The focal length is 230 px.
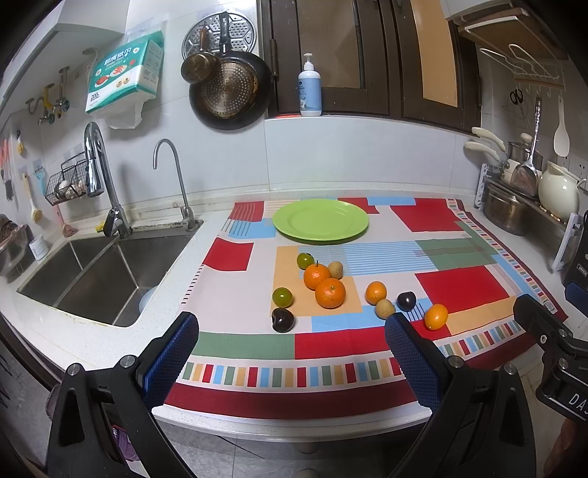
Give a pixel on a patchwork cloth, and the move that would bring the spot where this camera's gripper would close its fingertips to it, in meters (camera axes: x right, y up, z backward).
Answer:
(459, 286), offset (0.286, -0.028, -0.172)

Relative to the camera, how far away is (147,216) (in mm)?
643

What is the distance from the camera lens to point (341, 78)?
509 millimetres

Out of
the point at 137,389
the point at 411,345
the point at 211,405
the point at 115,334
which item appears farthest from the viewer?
the point at 115,334

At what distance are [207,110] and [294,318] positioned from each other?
0.522m

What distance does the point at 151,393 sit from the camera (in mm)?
56

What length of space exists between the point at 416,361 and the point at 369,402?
156 millimetres

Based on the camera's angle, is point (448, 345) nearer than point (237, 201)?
Yes

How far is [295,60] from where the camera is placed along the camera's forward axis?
0.470 meters

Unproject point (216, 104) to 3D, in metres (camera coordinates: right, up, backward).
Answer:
(-0.186, 0.359, -0.454)

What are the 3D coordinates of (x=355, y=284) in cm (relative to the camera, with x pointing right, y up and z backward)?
(9.9, -5.4, -33.4)

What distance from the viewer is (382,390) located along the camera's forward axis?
18.8 cm

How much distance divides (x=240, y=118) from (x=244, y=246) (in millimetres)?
327

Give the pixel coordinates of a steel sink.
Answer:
[96, 272]

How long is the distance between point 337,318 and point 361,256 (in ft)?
0.510

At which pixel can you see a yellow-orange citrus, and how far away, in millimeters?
[437, 317], 233 millimeters

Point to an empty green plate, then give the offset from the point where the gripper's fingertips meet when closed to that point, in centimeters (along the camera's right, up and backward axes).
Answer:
(321, 219), offset (7.1, 10.5, -39.5)

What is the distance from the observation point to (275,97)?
534 mm

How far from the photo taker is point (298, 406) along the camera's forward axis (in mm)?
184

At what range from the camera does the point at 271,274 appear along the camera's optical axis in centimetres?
36.9

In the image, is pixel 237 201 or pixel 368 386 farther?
pixel 237 201
